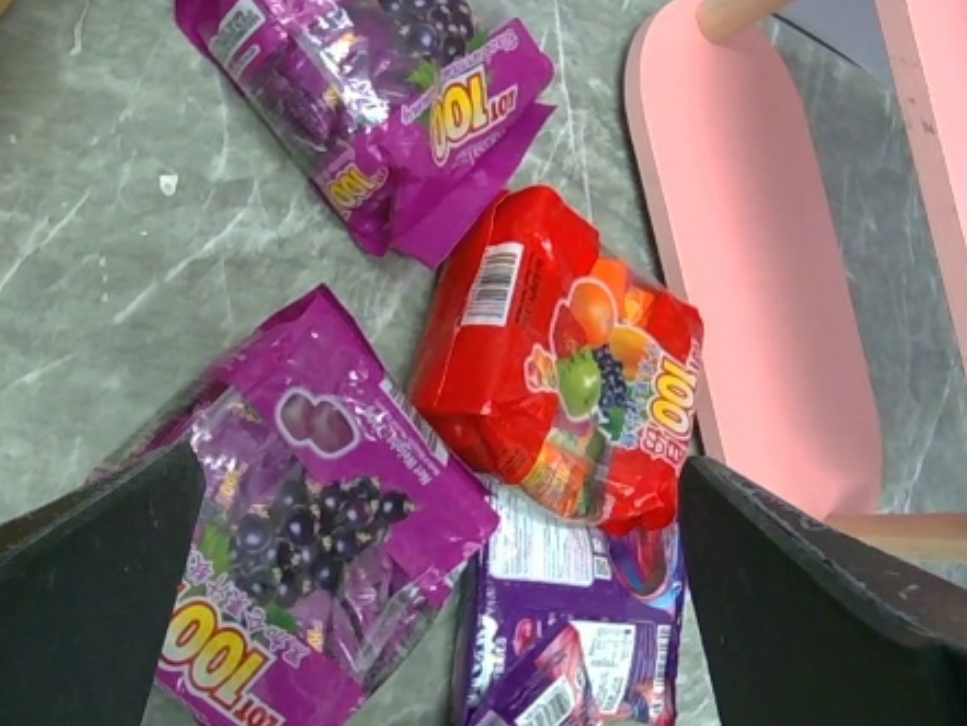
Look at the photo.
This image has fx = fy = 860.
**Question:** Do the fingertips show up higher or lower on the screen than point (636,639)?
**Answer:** Higher

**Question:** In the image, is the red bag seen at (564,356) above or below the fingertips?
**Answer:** Above

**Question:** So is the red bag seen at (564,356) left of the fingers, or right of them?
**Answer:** right

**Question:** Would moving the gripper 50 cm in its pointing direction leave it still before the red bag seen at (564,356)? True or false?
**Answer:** False

